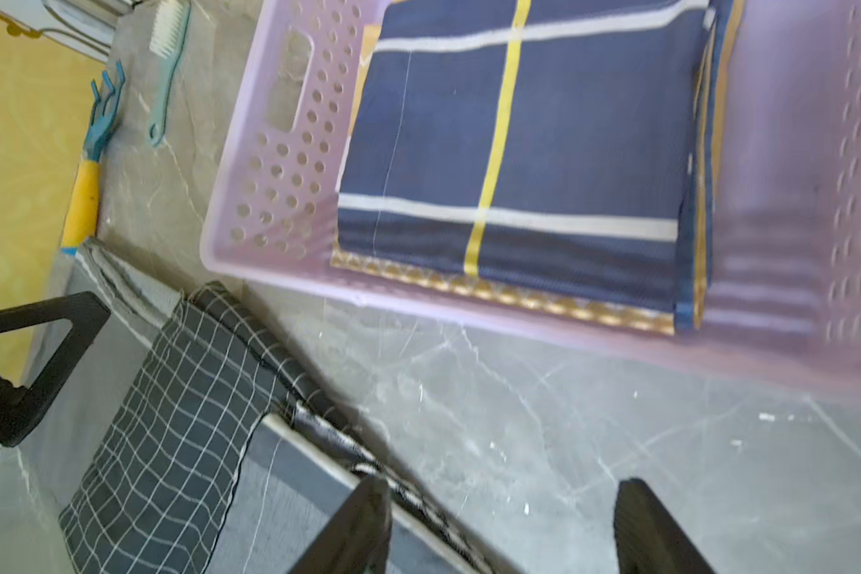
**Question:** Move the end effector until it points at the basket near x=852, y=134 — how far in each direction, sideways and vertical, in centimetres? Count right and up as positive.
**Answer:** (16.1, 4.5)

**Question:** So how far away from us is the pillowcase near x=530, y=134 in this picture, in centimetres?
**Answer:** 23.1

**Question:** hmm, the pillowcase near x=530, y=134... left of my hand or right?
**Answer:** right

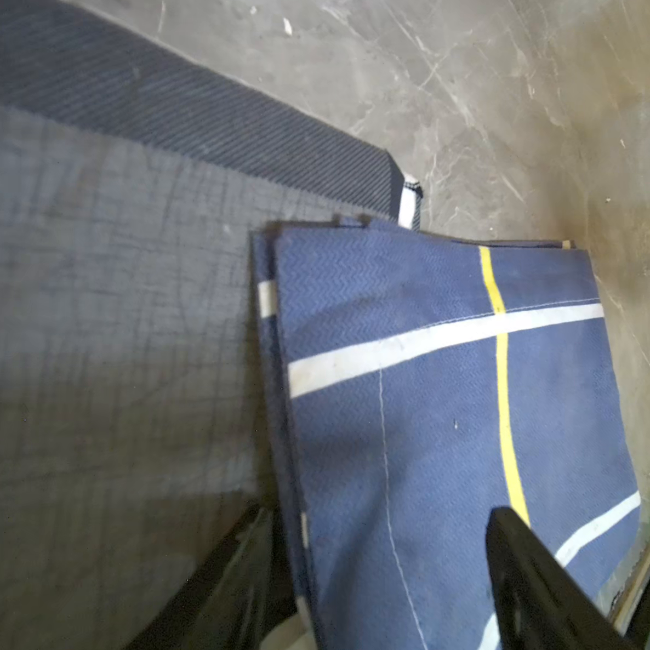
**Question:** Move the end effector until it points at the grey plaid folded cloth near x=45, y=342 — how far in each direction, sideways and vertical, in centimetres? Count right and up as positive.
**Answer:** (-6.5, 5.1)

**Question:** So how far away from us is the grey plaid folded cloth near x=45, y=342 in this picture, in centimetres?
**Answer:** 7.2

